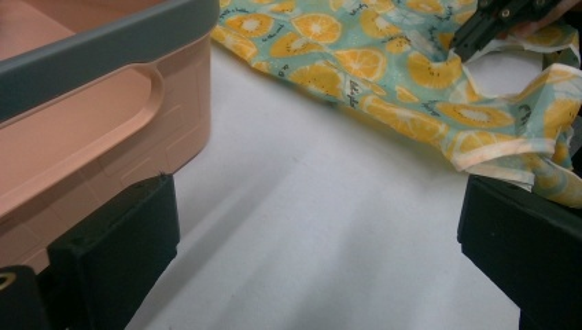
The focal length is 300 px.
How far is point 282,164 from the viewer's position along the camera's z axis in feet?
0.608

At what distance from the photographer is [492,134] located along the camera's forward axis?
0.185 metres

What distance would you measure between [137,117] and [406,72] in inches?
8.25

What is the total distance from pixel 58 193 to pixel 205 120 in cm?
7.7

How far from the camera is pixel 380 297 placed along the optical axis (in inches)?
5.64

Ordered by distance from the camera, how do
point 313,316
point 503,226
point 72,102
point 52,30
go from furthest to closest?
point 52,30
point 72,102
point 313,316
point 503,226

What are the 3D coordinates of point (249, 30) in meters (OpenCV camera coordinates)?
(-0.037, -0.119, 0.264)

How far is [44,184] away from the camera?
99 mm

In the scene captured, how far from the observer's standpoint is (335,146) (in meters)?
0.201

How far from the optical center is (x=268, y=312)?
13.3cm

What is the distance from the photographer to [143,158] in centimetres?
13.6

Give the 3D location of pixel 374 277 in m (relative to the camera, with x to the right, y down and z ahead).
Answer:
(0.042, 0.056, 0.149)

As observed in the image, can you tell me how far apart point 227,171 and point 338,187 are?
67 millimetres

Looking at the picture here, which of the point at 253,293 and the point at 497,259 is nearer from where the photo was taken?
the point at 497,259

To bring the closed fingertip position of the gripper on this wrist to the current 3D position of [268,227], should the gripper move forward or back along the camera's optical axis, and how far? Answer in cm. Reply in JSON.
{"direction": "forward", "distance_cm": 4.5}

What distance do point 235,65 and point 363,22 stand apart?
0.424ft

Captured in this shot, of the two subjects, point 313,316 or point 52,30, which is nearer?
point 313,316

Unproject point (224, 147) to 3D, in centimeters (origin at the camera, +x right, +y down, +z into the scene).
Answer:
(-4.2, -1.1, 18.7)

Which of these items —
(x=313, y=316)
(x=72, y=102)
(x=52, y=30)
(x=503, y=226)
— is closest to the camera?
(x=503, y=226)

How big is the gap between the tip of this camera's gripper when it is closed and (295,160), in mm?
76

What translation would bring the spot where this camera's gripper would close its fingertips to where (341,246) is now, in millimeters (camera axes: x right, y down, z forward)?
(17, 35, 44)

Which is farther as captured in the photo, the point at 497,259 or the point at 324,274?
the point at 324,274

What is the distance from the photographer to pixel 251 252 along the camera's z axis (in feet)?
0.488

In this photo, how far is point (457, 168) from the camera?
180mm

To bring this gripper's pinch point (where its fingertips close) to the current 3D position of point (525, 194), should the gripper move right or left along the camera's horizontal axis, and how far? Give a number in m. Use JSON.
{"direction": "right", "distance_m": 0.046}

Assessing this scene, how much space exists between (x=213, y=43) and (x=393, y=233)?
8.20 inches

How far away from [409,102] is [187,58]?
164 mm
